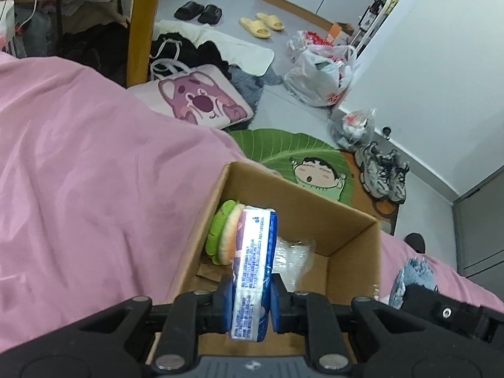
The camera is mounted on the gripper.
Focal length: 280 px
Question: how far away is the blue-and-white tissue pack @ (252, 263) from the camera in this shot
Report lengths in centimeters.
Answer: 13.1 cm

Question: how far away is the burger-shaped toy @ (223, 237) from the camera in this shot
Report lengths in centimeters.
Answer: 24.7 cm

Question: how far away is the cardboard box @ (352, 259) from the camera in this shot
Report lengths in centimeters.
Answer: 27.0 cm

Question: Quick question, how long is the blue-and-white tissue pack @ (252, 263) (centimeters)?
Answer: 6.6 cm

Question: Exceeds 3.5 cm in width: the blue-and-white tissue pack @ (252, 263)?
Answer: no

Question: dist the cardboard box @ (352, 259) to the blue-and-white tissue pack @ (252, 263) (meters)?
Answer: 0.173 m

